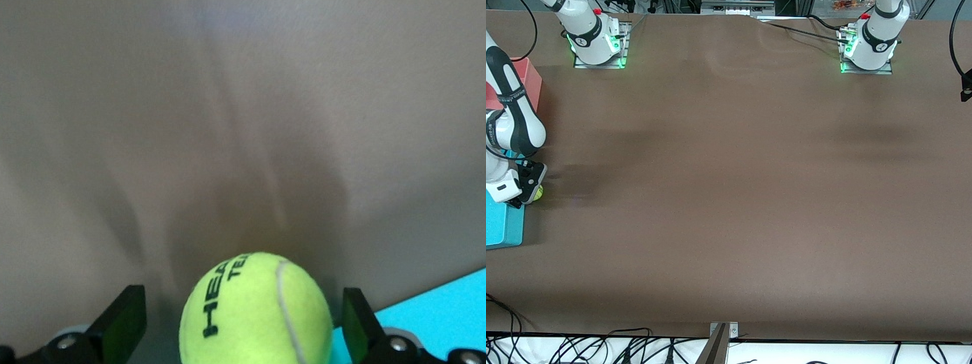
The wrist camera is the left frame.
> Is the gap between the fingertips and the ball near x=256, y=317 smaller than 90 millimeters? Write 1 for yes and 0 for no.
1
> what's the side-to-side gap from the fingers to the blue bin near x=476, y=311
I'd say 11.3 centimeters to the right.
